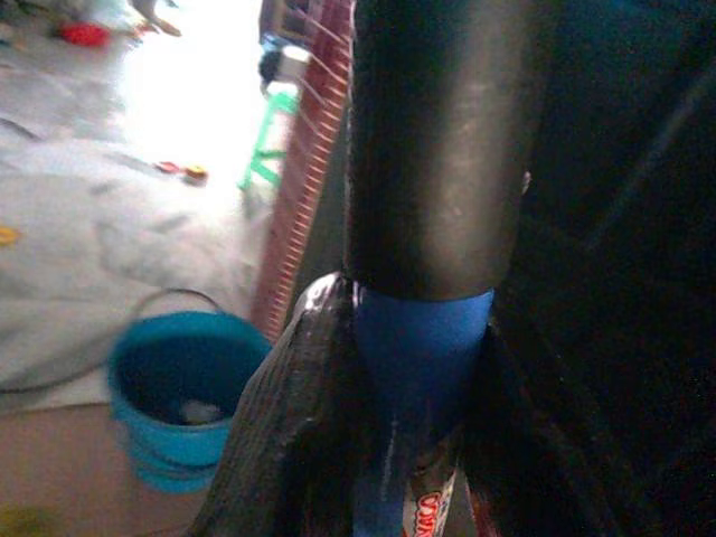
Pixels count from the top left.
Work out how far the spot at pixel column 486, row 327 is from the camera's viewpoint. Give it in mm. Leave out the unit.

70

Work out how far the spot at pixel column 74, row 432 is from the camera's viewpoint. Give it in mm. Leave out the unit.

847

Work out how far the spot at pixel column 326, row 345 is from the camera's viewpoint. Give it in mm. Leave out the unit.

65

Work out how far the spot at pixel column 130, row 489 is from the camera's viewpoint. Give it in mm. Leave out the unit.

812

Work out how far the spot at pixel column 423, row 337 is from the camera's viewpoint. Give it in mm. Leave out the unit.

64

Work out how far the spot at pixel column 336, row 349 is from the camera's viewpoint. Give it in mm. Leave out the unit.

65

